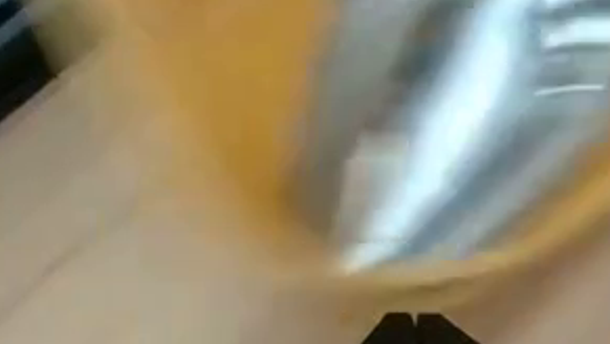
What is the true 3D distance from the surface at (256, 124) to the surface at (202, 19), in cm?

I get 3.6 centimeters.

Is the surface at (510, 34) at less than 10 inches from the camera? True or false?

True

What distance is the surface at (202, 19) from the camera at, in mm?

190 millimeters, roughly.

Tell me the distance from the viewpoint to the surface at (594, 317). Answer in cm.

The depth is 15.3 centimeters.

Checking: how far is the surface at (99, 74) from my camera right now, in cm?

It's about 20.9 centimeters away.

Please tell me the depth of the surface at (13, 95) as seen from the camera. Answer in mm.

The surface at (13, 95) sits about 207 millimeters away.

